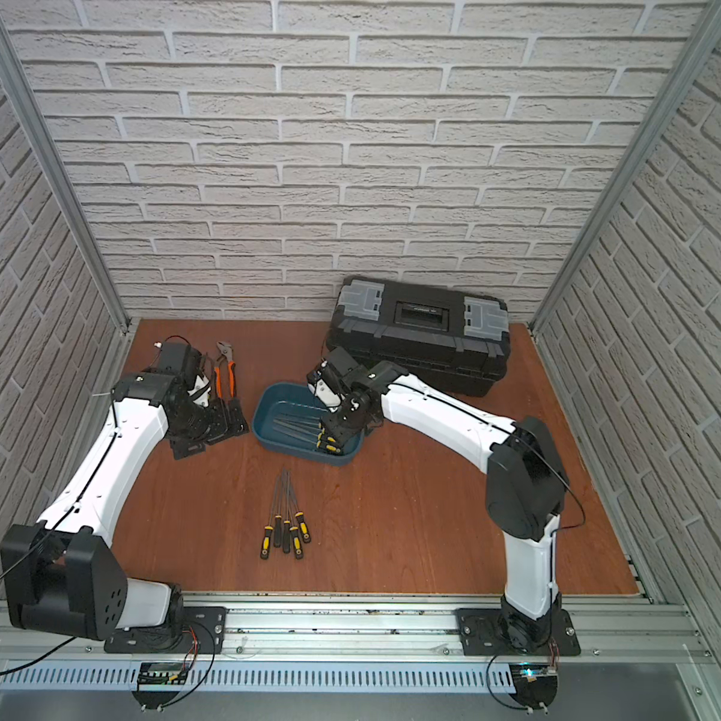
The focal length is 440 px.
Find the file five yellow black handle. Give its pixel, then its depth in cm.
(304, 532), 85.6 cm
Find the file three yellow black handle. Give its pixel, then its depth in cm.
(286, 526), 86.7 cm
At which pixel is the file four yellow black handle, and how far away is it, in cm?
(298, 547), 83.7 cm
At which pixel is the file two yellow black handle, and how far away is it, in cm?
(277, 520), 87.2 cm
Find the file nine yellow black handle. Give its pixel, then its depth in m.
(317, 433), 0.997 m
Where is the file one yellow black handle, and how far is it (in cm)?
(265, 553), 83.1 cm
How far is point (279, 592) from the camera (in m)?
0.809
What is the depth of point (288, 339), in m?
1.236
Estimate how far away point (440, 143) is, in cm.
88.8
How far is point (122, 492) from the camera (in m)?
0.481
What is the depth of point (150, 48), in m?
0.761
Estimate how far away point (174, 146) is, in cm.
89.3
